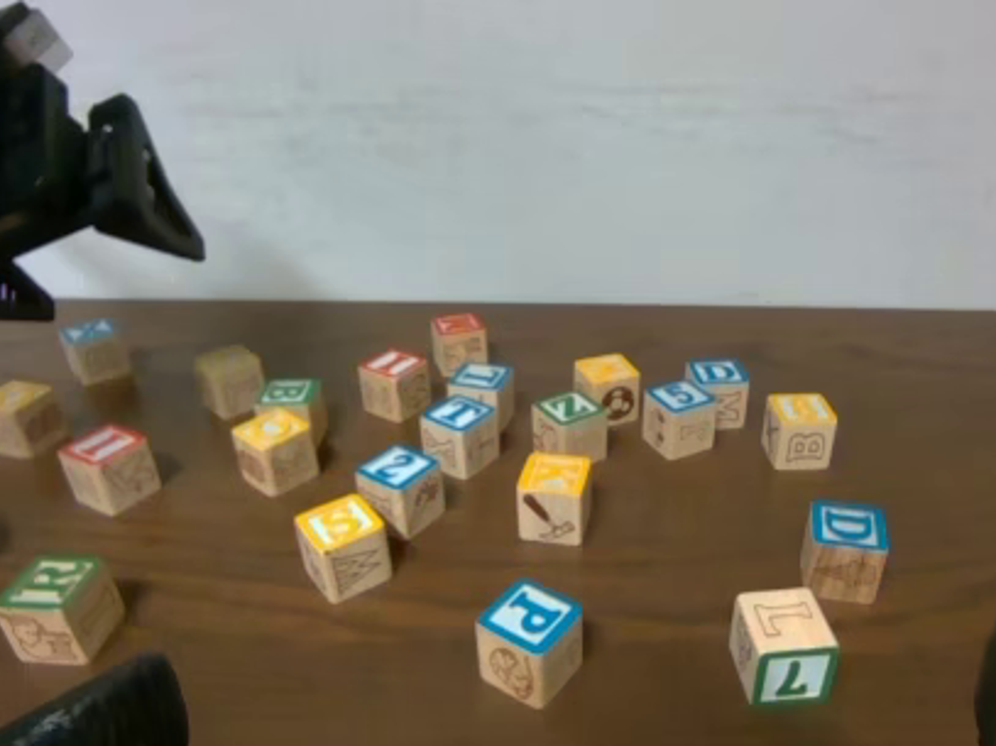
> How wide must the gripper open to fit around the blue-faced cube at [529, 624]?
Around 4.2 centimeters
